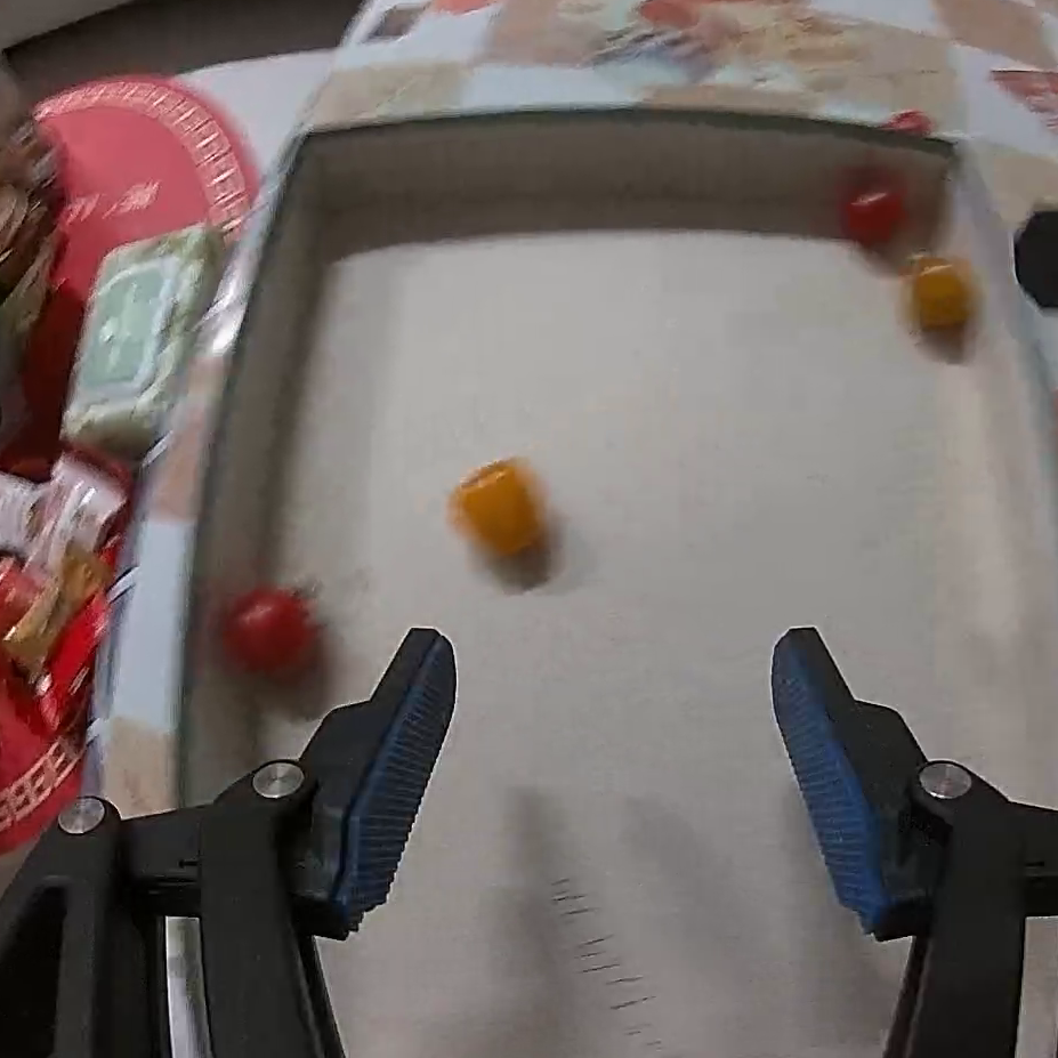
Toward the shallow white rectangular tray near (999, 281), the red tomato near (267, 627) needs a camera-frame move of 190 millimeters to the right, 90 millimeters up and 27 millimeters forward.
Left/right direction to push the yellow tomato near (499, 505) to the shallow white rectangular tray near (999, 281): right.
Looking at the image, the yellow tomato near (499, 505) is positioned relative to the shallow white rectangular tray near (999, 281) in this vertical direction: down.
